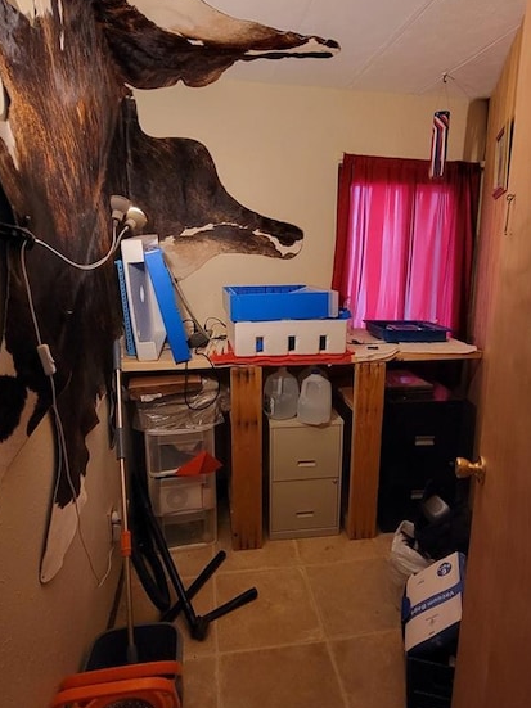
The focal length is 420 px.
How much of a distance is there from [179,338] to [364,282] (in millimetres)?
1186

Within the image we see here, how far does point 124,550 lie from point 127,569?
61 mm

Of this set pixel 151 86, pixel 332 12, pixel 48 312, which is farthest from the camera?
pixel 151 86

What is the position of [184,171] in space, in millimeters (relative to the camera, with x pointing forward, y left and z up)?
(2263, 428, 978)

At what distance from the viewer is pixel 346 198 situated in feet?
7.75

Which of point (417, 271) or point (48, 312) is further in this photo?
point (417, 271)

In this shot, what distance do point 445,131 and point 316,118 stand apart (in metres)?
0.68

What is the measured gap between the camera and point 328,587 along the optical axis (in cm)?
186

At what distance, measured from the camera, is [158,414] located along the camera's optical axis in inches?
78.4

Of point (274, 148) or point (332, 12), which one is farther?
point (274, 148)

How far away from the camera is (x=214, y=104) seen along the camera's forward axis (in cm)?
222

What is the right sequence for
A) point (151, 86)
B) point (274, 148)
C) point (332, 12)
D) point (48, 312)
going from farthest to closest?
point (274, 148) → point (151, 86) → point (332, 12) → point (48, 312)

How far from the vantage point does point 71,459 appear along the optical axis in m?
1.23

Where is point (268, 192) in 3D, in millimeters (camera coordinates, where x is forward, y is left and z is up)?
(2356, -18, 909)

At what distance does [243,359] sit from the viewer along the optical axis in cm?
195

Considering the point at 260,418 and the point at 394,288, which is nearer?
the point at 260,418

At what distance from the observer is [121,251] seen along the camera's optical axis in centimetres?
187

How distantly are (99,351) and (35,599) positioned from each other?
0.85 m

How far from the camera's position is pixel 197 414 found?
2.02 m

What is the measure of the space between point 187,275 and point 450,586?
1.89 m

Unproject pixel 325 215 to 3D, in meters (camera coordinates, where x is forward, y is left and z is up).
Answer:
(2.43, -0.35, 0.81)

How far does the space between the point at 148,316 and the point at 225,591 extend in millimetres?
1248

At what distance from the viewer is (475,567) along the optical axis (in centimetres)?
100
